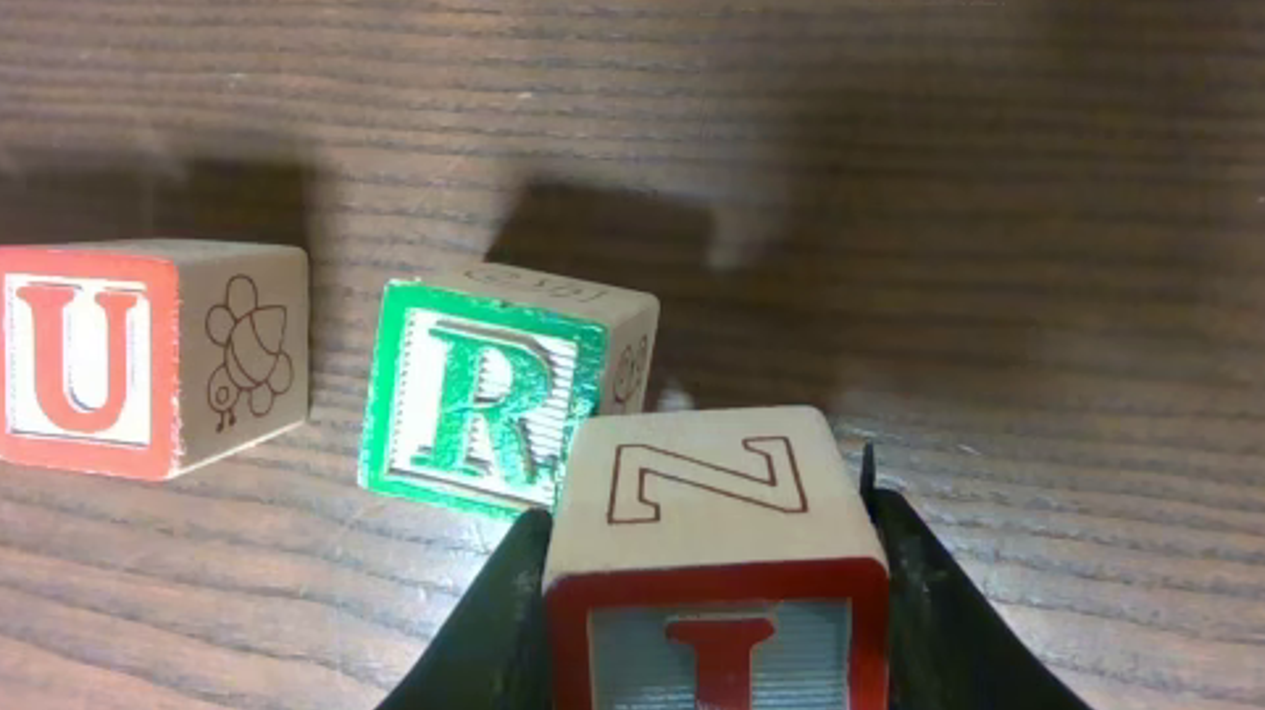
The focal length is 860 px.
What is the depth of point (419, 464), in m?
0.11
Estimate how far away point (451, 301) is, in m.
0.10
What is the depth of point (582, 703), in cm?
7.5
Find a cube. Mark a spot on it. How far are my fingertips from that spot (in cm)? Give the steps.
Where the fingertips would meet: at (688, 584), depth ≈ 9.5 cm
Cube: at (714, 579), depth ≈ 7.4 cm
Forward = object depth − fingertip depth = 7.4 − 9.5 = -2.1 cm
Right of the fingertips ≈ 0.2 cm
Down from the fingertips ≈ -0.8 cm
Total distance = √(forward² + right² + down²) = √((-2.1)² + 0.2² + (-0.8)²) = 2.3 cm
